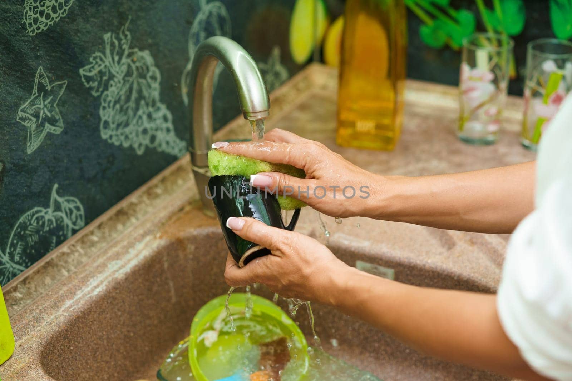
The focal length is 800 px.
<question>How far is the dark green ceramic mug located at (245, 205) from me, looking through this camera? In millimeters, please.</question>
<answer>Roughly 689 mm.</answer>
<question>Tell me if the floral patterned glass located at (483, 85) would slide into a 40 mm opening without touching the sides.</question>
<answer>No</answer>
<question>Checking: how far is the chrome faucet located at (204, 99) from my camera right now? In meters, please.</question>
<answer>Its depth is about 0.807 m.</answer>
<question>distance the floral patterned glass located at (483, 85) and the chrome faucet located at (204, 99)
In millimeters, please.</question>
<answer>It's about 382 mm.</answer>
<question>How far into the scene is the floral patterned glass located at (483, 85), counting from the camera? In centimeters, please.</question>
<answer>99.8 cm, roughly.</answer>
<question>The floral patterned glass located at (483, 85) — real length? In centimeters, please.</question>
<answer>It's about 14.0 cm long.</answer>
